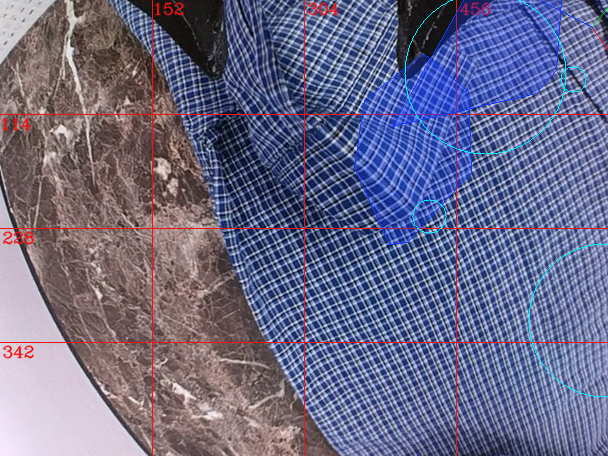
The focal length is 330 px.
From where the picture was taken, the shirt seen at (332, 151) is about 135 millimetres away.
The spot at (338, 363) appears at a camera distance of 185 millimetres.
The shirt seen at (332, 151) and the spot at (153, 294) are 152 millimetres apart.
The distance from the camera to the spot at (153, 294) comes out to 198 millimetres.
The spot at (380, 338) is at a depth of 180 millimetres.
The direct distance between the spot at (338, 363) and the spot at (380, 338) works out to 30 millimetres.
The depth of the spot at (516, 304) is 170 millimetres.
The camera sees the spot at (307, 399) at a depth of 178 millimetres.
